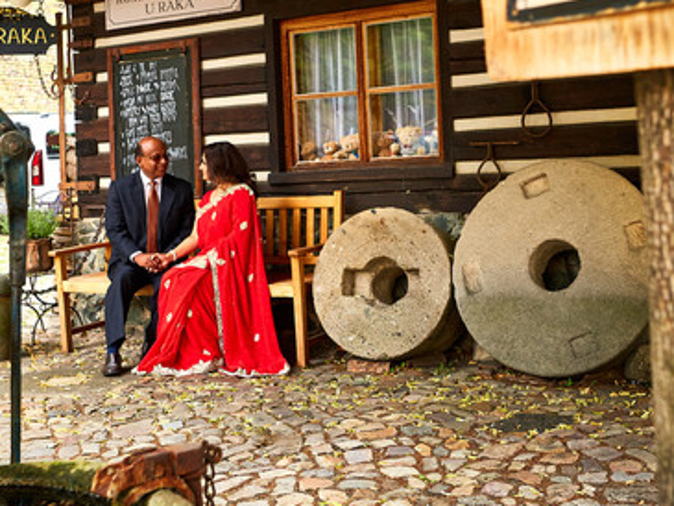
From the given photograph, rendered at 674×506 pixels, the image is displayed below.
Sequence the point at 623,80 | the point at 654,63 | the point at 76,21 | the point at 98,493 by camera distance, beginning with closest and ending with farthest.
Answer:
the point at 654,63 → the point at 98,493 → the point at 623,80 → the point at 76,21

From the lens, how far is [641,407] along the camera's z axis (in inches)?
174

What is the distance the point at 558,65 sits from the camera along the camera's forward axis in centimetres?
119

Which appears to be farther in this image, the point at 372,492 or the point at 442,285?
the point at 442,285

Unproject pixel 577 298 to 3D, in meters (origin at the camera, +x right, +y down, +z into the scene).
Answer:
(1.30, 0.24, 4.79)

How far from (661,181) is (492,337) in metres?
3.91

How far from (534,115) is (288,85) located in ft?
6.35

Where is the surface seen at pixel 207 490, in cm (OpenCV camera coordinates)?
(-26, 48, 187)

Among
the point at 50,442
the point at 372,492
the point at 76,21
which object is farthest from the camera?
the point at 76,21

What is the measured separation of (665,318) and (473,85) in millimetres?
4697

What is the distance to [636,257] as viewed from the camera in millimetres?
4648

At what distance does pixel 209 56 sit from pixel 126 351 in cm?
232

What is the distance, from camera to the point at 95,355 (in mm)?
6415

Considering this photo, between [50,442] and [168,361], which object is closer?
[50,442]

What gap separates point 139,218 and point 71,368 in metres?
1.09

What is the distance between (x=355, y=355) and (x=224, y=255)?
105 centimetres

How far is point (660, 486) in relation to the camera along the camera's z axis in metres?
1.27

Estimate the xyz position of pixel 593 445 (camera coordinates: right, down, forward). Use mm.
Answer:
(1119, 832, 3892)

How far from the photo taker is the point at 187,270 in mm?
5751

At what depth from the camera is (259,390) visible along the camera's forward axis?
5214 millimetres

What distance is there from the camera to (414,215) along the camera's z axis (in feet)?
18.3

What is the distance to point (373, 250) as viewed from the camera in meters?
5.53

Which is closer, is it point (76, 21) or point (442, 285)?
point (442, 285)
